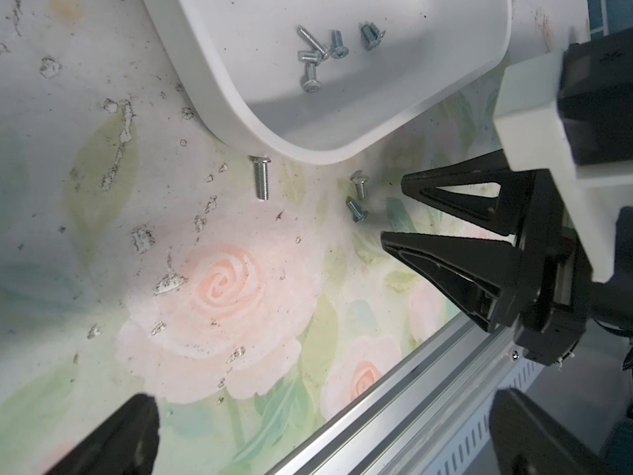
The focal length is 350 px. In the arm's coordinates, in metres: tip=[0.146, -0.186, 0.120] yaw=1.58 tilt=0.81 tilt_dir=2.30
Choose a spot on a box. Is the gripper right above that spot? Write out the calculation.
Box: at (316, 53)
Spot straight below the gripper: (193, 305)
Offset right in the image: about 0.071 m
Offset up in the image: about 0.139 m
Image right, in the arm's axes = (cos(yaw), sin(yaw)) = (cos(1.58), sin(1.58)) = (-0.009, 1.000)
Image up, in the arm's axes = (-sin(yaw), cos(yaw)) = (-1.000, -0.009)
Move = offset right * image right + offset up * image up = 0.071 * (-0.009, 1.000) + 0.139 * (-1.000, -0.009) = (-0.140, 0.070) m
Goal = tip + move = (0.146, -0.186) + (-0.140, 0.070) = (0.006, -0.116) m
Length of the move = sqrt((-0.140)^2 + 0.070^2) = 0.157 m
Lined up (within 0.02 m)? 0.157 >= 0.02, so no
